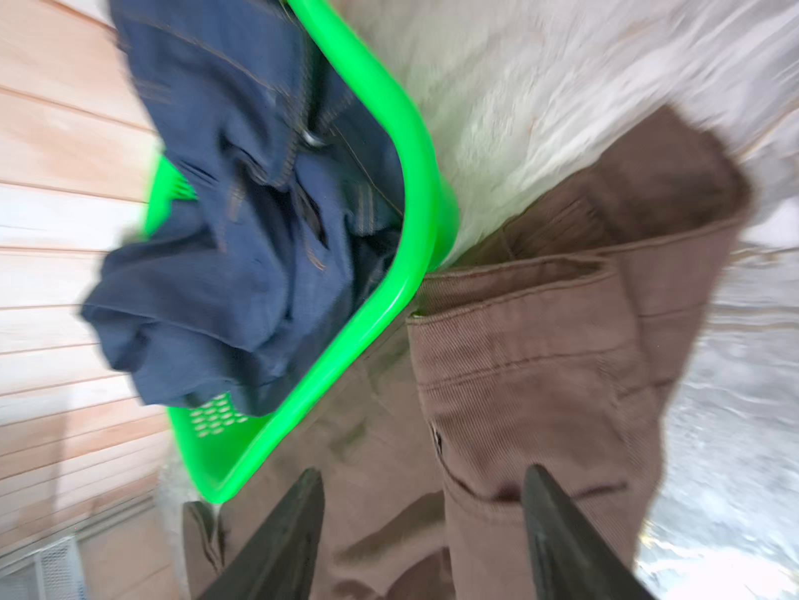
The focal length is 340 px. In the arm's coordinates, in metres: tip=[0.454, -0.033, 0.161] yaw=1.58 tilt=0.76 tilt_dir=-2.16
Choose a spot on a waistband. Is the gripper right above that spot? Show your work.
Waistband: at (513, 306)
Going straight down, the gripper lands at: (520, 400)
Gap right in the image ≈ -0.005 m
Gap up in the image ≈ 0.041 m
Image right, in the arm's axes = (cos(yaw), sin(yaw)) = (cos(1.58), sin(1.58)) = (-0.009, 1.000)
Image up, in the arm's axes = (-sin(yaw), cos(yaw)) = (-1.000, -0.009)
Move = gap right · image right + gap up · image up = -0.005 · (-0.009, 1.000) + 0.041 · (-1.000, -0.009) = (-0.041, -0.005) m
Target = tip + move = (0.454, -0.033) + (-0.041, -0.005) = (0.413, -0.038) m
Distance to move = √((-0.041)² + (-0.005)²) = 0.041 m
Lined up (within 0.02 m)? 0.041 ≥ 0.02, so no
